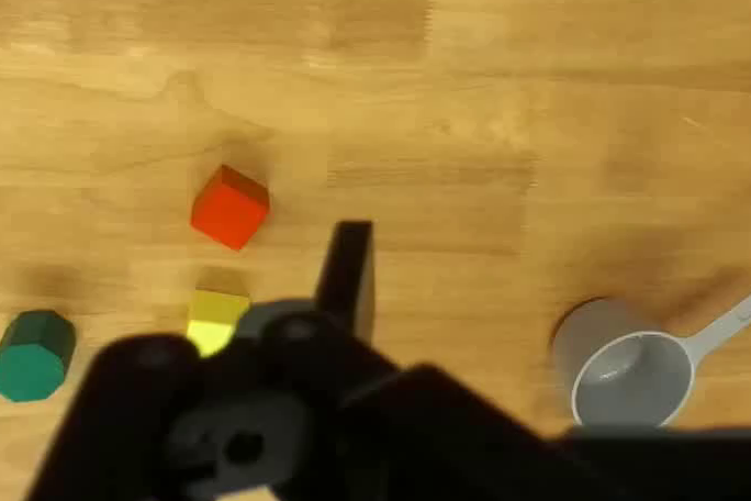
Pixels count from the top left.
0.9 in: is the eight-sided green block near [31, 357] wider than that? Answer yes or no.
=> yes
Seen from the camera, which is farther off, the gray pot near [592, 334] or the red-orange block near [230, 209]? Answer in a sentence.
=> Between the gray pot near [592, 334] and the red-orange block near [230, 209], the greater distance from the camera belongs to the gray pot.
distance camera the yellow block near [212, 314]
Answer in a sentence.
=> The range from the camera to the yellow block near [212, 314] is 47.6 cm.
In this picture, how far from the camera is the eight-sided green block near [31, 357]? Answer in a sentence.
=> The estimated depth of the eight-sided green block near [31, 357] from the camera is 44.3 cm.
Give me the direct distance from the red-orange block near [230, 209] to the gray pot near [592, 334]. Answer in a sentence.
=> Taking depth into account, the red-orange block near [230, 209] and the gray pot near [592, 334] are 24.9 cm apart.
